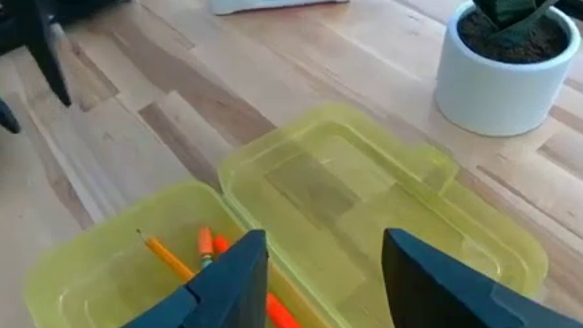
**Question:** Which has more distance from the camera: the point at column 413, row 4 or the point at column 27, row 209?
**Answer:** Probably the point at column 413, row 4.

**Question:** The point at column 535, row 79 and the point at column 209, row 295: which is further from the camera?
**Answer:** The point at column 535, row 79 sits farther back.

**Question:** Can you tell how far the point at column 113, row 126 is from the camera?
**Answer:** Roughly 42.9 centimeters from the viewpoint.

